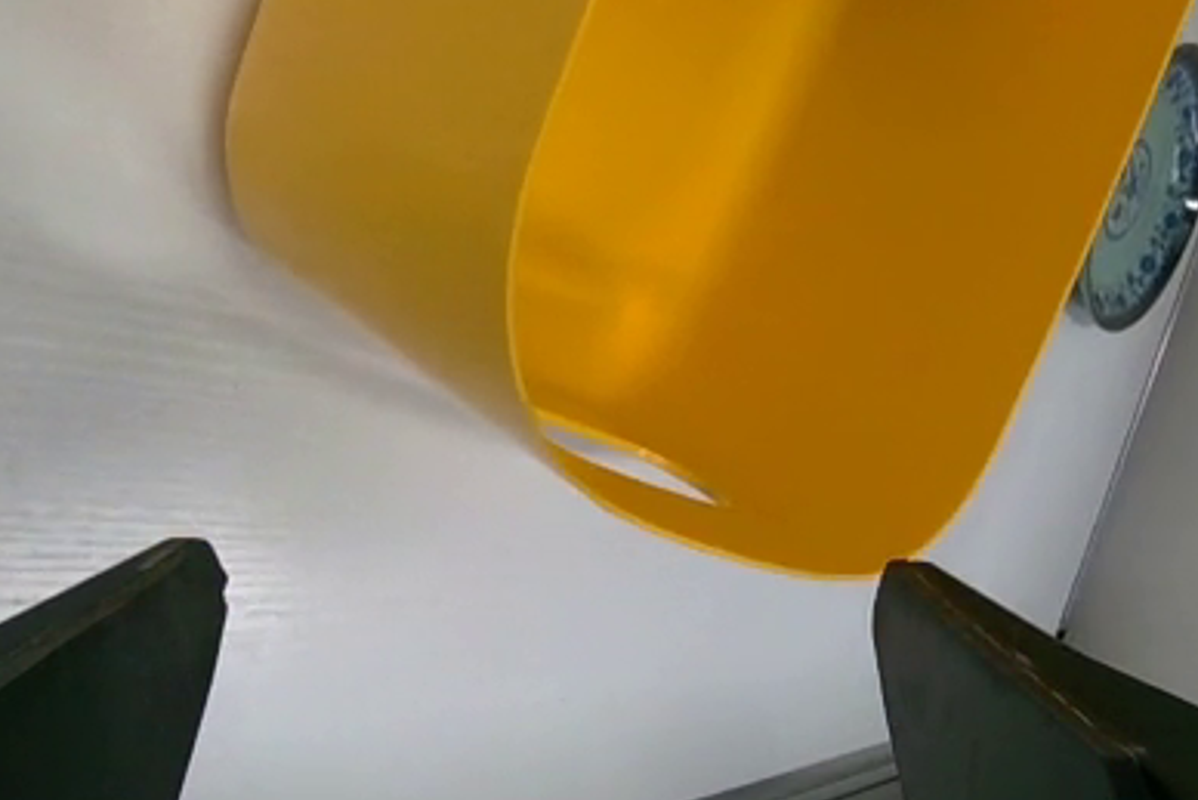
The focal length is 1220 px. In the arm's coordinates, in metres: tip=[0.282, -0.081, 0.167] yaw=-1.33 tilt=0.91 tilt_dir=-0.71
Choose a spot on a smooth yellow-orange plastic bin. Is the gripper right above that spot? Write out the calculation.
Smooth yellow-orange plastic bin: pixel (730, 233)
Spot straight below the gripper: (22, 308)
Gap right in the image ≈ 0.221 m
Gap up in the image ≈ -0.020 m (measured parallel to the ground, though from here the point appears above the landing spot)
Image right, in the arm's axes = (cos(yaw), sin(yaw)) = (cos(-1.33), sin(-1.33)) = (0.238, -0.971)
Image up, in the arm's axes = (-sin(yaw), cos(yaw)) = (0.971, 0.238)
Move = gap right × image right + gap up × image up = 0.221 × (0.238, -0.971) + (-0.020) × (0.971, 0.238) = (0.033, -0.219) m
Goal = tip + move = (0.282, -0.081) + (0.033, -0.219) = (0.315, -0.300) m
Length of the move = √(0.033² + (-0.219)²) = 0.221 m
Lined up (within 0.02 m)? 0.221 ≥ 0.02, so no
